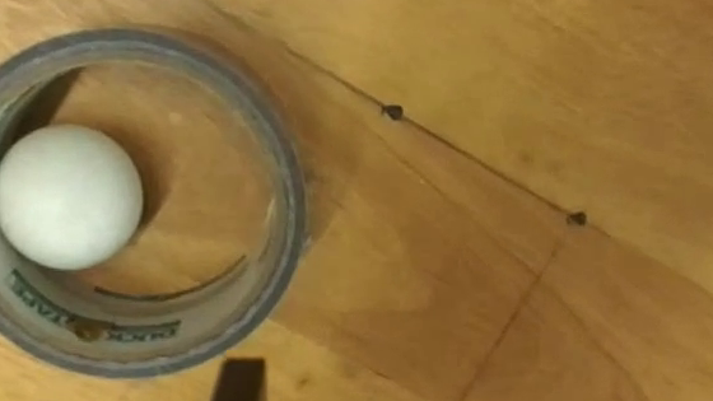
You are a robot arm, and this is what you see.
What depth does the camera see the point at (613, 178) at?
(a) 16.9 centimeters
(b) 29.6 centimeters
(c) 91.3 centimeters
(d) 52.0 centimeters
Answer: (b) 29.6 centimeters
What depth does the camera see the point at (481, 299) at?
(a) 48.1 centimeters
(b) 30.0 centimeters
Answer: (b) 30.0 centimeters
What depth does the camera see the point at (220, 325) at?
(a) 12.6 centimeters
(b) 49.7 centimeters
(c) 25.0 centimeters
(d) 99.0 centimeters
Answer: (c) 25.0 centimeters
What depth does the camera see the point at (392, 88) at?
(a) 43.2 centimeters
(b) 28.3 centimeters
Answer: (b) 28.3 centimeters
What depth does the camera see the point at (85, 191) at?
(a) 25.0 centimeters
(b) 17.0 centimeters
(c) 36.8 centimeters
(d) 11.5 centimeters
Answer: (a) 25.0 centimeters
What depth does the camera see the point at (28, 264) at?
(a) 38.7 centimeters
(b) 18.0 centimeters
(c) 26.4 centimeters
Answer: (c) 26.4 centimeters
